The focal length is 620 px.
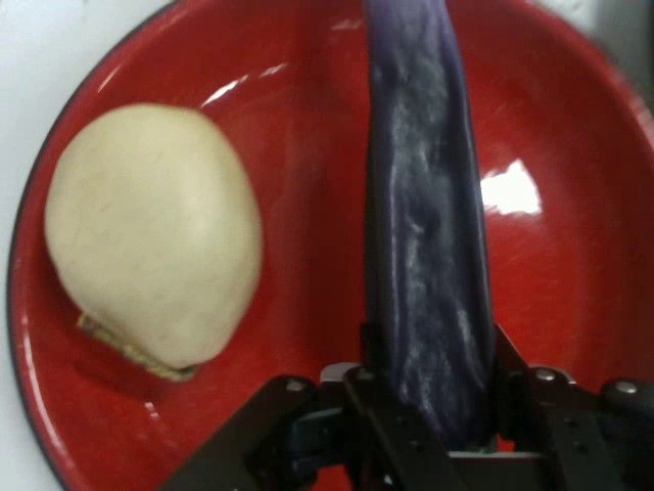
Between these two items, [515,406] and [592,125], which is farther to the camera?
[592,125]

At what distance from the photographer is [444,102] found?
16.7 centimetres

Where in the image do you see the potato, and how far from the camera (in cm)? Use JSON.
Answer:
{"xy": [153, 235], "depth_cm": 19.0}

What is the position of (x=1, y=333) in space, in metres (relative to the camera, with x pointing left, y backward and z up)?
(0.128, -0.246, -0.035)

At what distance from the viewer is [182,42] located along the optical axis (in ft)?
0.76

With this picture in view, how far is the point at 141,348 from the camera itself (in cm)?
20.3

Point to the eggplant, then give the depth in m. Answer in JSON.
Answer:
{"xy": [429, 235], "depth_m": 0.160}

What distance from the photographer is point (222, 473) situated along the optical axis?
0.10m

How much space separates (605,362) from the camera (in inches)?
9.29

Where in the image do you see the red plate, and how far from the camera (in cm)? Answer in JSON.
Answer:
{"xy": [296, 113], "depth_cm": 25.4}

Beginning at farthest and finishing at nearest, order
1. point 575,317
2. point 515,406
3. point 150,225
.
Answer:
point 575,317
point 150,225
point 515,406

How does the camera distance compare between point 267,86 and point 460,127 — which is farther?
point 267,86

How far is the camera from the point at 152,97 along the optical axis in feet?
0.78

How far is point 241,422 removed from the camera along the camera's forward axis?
12.0 cm

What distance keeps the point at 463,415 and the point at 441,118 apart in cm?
7.7

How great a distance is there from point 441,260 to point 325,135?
0.11m

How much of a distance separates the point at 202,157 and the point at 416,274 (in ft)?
0.27

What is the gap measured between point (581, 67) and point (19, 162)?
218 mm

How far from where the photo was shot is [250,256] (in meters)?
0.21

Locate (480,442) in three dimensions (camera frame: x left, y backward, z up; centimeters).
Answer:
(-3.7, -15.2, -4.8)
